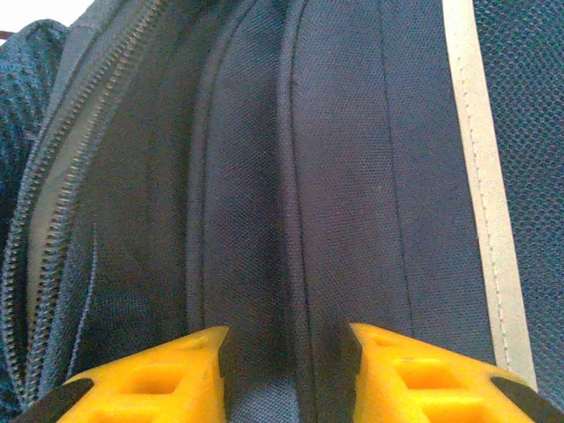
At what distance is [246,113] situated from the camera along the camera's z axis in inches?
4.01

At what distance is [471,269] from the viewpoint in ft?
0.32

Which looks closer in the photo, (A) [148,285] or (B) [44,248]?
(B) [44,248]

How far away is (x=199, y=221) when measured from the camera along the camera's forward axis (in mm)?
101

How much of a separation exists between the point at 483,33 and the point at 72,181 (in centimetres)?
11.2

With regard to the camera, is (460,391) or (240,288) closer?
(460,391)

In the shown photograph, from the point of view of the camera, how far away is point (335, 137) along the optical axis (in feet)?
0.32

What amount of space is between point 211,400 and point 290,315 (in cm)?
3.1

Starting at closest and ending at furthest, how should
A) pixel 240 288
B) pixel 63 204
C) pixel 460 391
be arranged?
1. pixel 460 391
2. pixel 63 204
3. pixel 240 288

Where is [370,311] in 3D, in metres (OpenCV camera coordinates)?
(0.025, 0.027, 0.097)

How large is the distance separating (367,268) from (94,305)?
0.248 feet

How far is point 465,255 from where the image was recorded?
0.10 m

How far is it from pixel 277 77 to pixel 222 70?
0.65 inches

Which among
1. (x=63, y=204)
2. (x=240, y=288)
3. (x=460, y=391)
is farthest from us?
(x=240, y=288)

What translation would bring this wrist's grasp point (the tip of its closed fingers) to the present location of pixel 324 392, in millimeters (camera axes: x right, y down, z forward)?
(10, 13, 0)

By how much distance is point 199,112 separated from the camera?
10.2 centimetres

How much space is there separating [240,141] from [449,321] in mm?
78

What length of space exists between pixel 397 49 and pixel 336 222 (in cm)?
5.4

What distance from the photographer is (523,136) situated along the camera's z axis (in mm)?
94

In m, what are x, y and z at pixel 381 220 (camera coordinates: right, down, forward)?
(0.029, 0.002, 0.100)

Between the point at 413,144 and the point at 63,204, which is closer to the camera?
the point at 63,204

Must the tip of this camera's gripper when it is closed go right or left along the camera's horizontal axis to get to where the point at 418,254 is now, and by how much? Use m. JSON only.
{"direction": "right", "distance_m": 0.037}

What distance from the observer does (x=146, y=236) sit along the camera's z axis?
0.10 m

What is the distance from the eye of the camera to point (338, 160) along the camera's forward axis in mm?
97

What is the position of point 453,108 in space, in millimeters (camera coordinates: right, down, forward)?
(49, -30, 98)

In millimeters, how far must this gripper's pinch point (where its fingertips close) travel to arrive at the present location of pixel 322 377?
13
